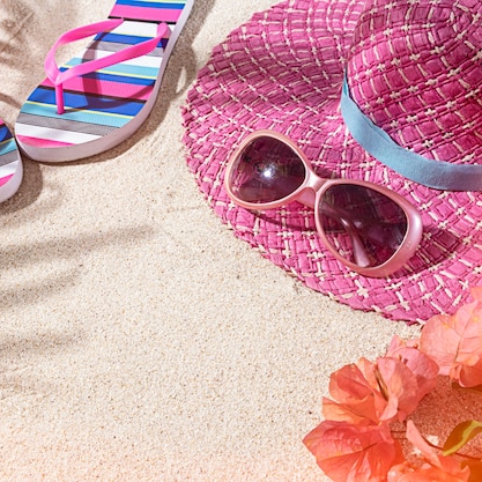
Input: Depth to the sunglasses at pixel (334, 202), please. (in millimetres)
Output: 794
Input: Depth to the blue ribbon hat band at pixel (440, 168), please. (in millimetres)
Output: 766
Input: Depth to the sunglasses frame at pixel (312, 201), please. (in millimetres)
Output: 803
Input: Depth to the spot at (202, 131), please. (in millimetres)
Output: 883
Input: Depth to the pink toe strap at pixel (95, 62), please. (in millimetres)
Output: 926
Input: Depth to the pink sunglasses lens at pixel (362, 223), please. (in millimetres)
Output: 791
